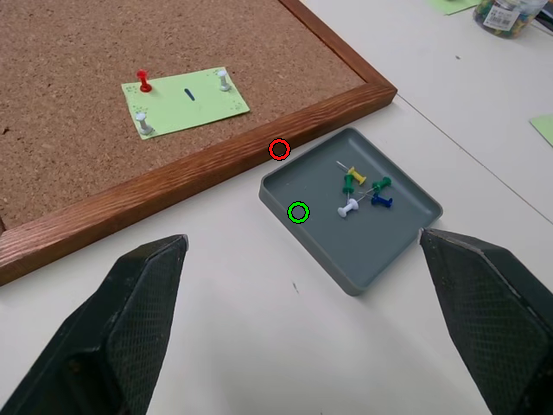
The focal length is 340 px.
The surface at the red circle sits 23 centimeters from the camera.
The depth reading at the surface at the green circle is 21 centimeters.
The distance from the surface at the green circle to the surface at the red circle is 5 centimeters.
